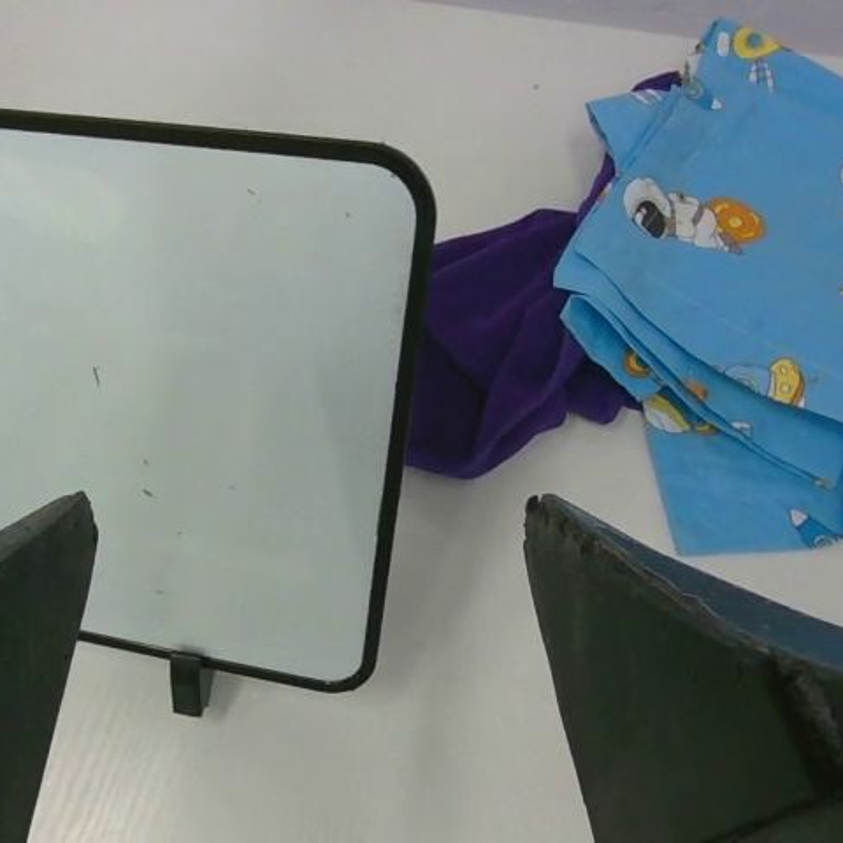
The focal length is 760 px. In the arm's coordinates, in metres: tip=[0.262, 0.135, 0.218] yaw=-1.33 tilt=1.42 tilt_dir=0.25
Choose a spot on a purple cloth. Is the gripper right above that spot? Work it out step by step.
Purple cloth: at (506, 373)
Going straight down, the gripper lands at: (329, 691)
Error right in the picture: about 0.085 m
Error up in the picture: about 0.141 m
Picture right, in the arm's axes = (cos(yaw), sin(yaw)) = (cos(-1.33), sin(-1.33)) = (0.238, -0.971)
Picture up, in the arm's axes = (-sin(yaw), cos(yaw)) = (0.971, 0.238)
Move = error right * picture right + error up * picture up = 0.085 * (0.238, -0.971) + 0.141 * (0.971, 0.238) = (0.157, -0.049) m
Goal = tip + move = (0.262, 0.135) + (0.157, -0.049) = (0.419, 0.086) m
Length of the move = sqrt(0.157^2 + (-0.049)^2) = 0.164 m
Lined up (within 0.02 m)? 0.164 >= 0.02, so no
